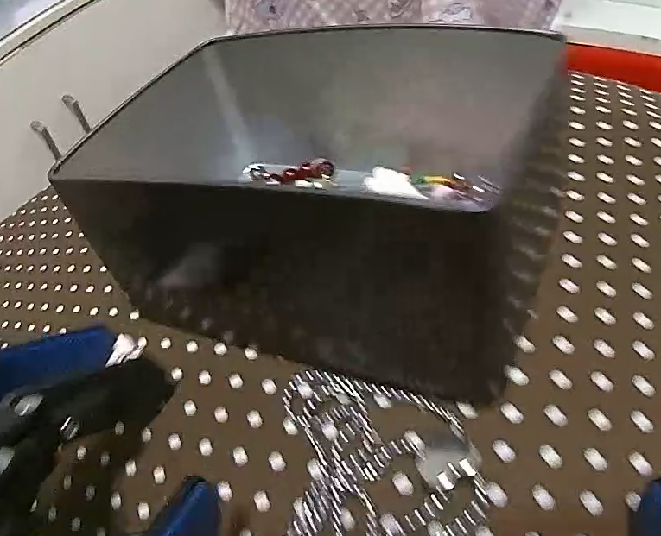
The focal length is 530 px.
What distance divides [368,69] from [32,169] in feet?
2.41

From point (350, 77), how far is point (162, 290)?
97mm

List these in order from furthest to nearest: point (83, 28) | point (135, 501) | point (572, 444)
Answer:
point (83, 28) → point (135, 501) → point (572, 444)

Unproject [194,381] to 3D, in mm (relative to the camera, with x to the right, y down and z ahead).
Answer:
(-45, 35, 167)

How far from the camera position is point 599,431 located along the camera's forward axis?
0.394ft

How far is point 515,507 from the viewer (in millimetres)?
113

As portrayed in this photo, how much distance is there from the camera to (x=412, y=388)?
14.1 centimetres

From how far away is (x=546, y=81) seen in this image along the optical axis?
119mm

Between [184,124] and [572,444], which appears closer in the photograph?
[572,444]

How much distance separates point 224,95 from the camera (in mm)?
214

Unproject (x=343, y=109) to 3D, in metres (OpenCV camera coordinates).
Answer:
(0.003, -0.060, 0.198)

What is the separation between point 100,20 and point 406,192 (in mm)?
809

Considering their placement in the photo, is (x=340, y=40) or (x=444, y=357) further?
(x=340, y=40)

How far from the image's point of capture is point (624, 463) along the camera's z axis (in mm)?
112

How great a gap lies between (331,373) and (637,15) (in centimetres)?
141.3

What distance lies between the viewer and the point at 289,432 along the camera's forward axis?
144 millimetres

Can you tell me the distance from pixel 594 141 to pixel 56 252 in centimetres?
26.2

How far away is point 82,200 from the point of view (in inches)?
5.73

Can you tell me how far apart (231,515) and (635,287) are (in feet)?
0.46

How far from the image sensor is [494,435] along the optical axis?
0.13 meters

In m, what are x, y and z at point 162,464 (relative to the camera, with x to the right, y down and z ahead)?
(-0.052, 0.057, 0.148)

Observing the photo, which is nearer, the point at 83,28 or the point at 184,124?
the point at 184,124

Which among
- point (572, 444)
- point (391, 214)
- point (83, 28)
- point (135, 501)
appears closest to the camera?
point (391, 214)
